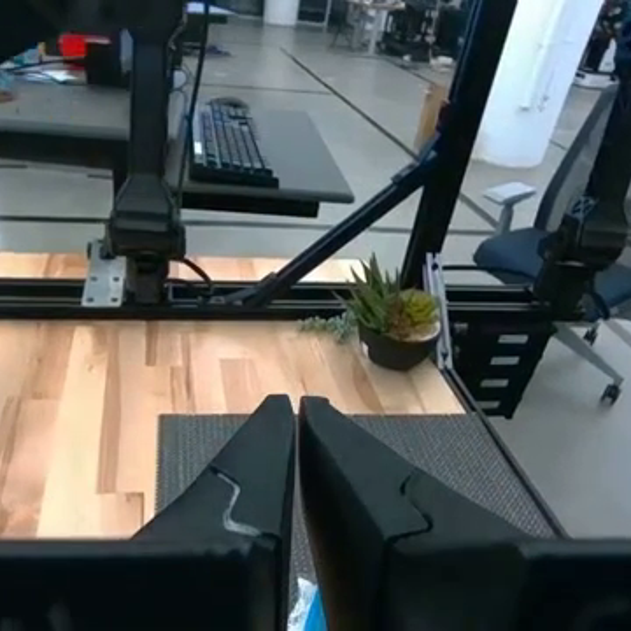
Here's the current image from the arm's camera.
For the small potted plant, the width is 11.6 cm.
The scene depth at the keyboard is 104.9 cm.
The direct distance between the keyboard @ (228, 158) and the small potted plant @ (397, 316) works out to 52.1 cm.
